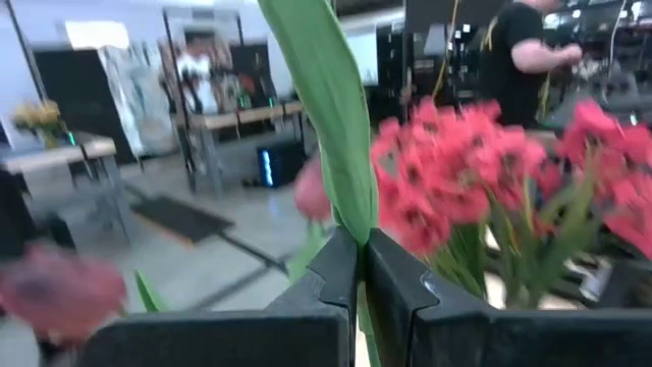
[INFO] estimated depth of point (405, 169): 20.1 cm
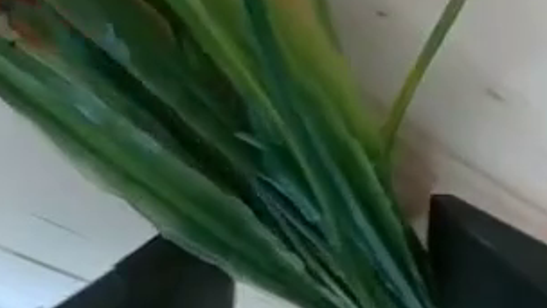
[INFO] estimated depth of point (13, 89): 8.1 cm
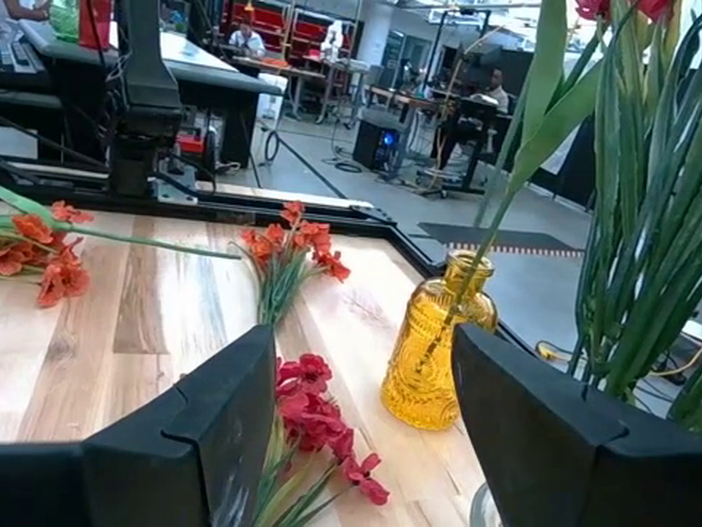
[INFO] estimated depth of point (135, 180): 57.9 cm
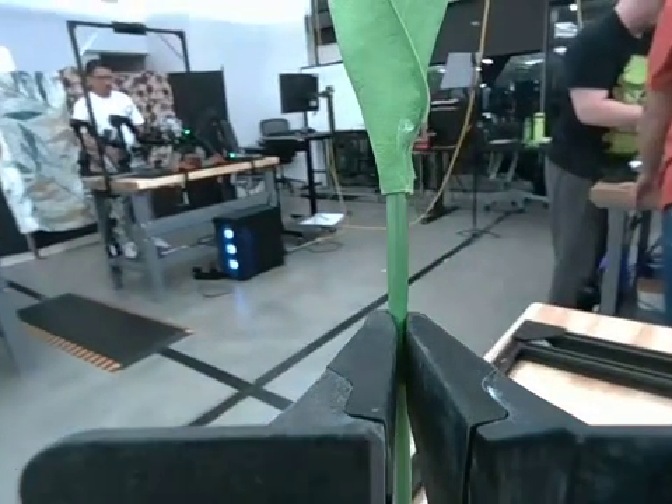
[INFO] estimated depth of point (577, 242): 180.7 cm
